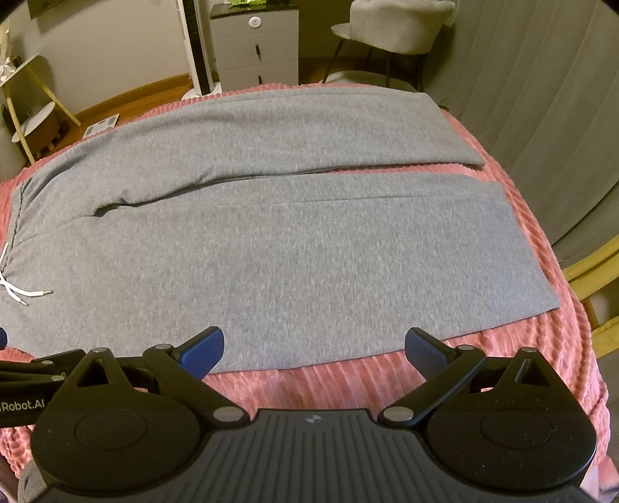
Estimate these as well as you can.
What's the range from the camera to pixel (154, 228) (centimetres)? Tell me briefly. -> Looks like 30 centimeters.
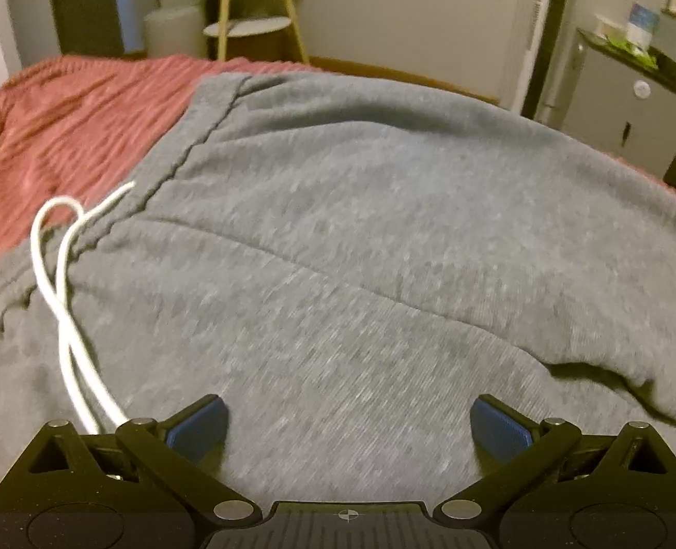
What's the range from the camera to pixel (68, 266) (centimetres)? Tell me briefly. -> Looks like 18 centimeters.
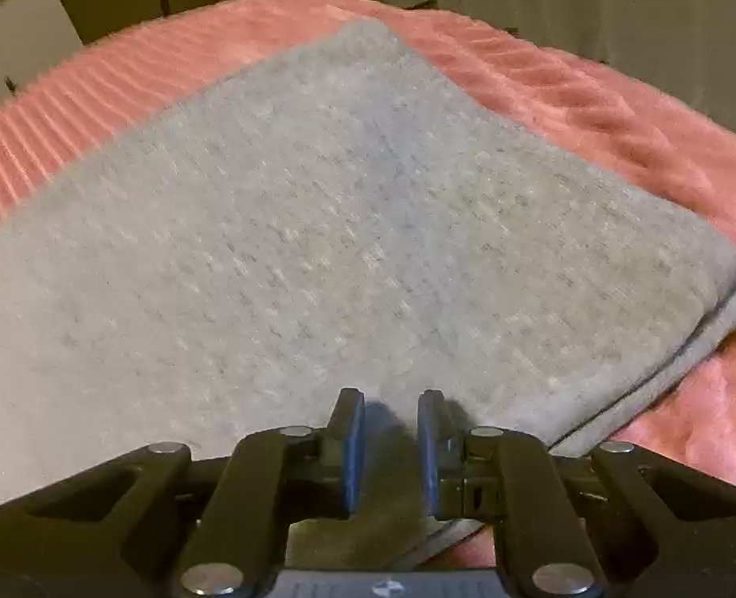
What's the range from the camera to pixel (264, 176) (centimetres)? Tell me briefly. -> Looks like 22 centimeters.
